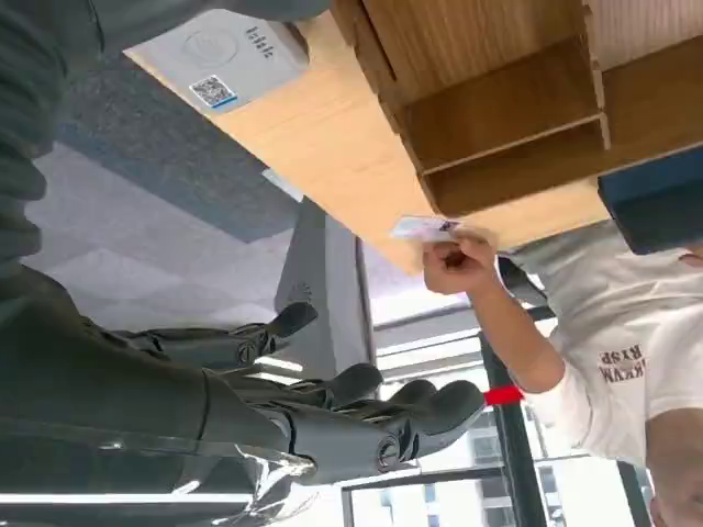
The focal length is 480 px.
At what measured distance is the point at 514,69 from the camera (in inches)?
9.98

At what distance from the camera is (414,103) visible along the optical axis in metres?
0.278

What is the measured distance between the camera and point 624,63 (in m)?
0.248

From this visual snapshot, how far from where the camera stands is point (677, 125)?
0.225 m

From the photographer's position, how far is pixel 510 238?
2.323 feet

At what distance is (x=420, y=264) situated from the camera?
2.298 feet

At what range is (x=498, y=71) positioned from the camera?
0.258 meters

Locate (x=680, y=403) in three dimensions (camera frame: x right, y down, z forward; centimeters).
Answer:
(51.1, 21.8, 72.0)

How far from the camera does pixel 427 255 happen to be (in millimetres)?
651

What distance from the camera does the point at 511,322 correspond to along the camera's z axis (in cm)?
65.3

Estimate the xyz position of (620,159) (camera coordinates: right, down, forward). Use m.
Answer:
(0.134, -0.052, 0.233)

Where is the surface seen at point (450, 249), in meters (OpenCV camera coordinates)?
(0.136, -0.019, 0.647)
